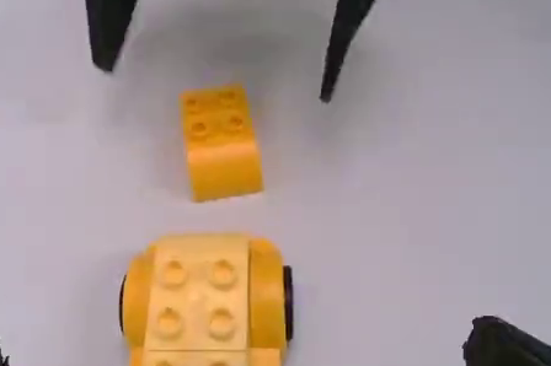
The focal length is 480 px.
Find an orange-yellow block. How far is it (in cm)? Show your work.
Pixel: (220, 145)
Endpoints: (186, 147), (255, 137)
Span in the image = √((255 − 186)² + (147 − 137)²) = 70 px
Physical span ≈ 3.1 cm
Distance from the camera = focal length × physical span / span in the image = 480 × 3.1 / 70 = 21.3 cm
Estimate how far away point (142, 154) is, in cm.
23.9
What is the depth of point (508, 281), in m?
0.188
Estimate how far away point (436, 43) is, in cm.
26.8
